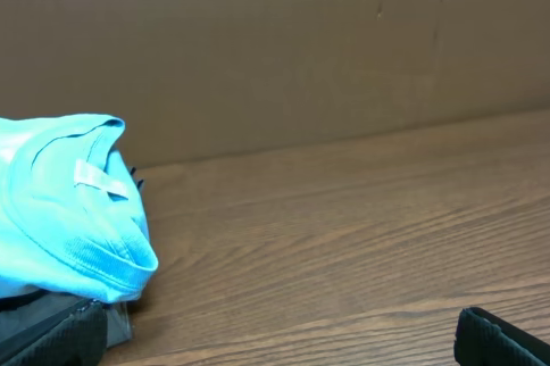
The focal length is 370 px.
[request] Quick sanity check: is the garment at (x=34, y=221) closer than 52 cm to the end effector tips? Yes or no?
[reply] yes
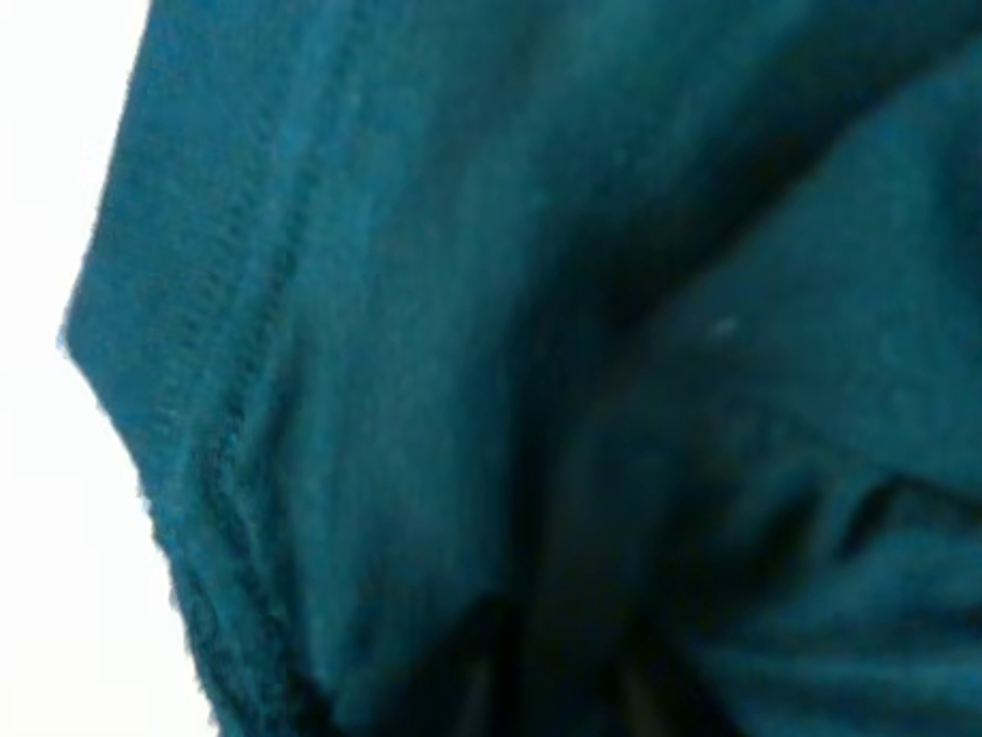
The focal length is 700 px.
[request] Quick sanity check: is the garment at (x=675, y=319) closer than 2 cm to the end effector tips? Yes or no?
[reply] no
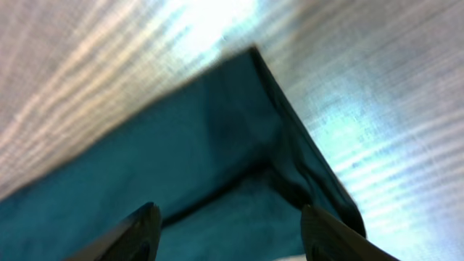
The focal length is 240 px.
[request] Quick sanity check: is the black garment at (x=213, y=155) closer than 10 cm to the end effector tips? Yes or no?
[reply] yes
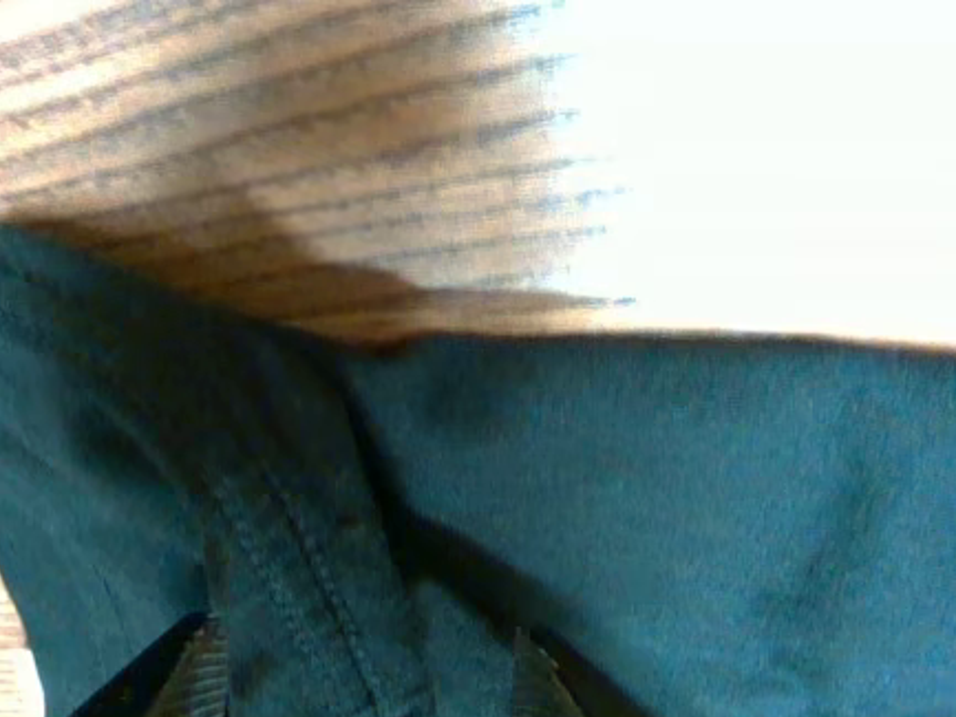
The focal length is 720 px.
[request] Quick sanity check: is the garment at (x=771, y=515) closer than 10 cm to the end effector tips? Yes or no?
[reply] yes
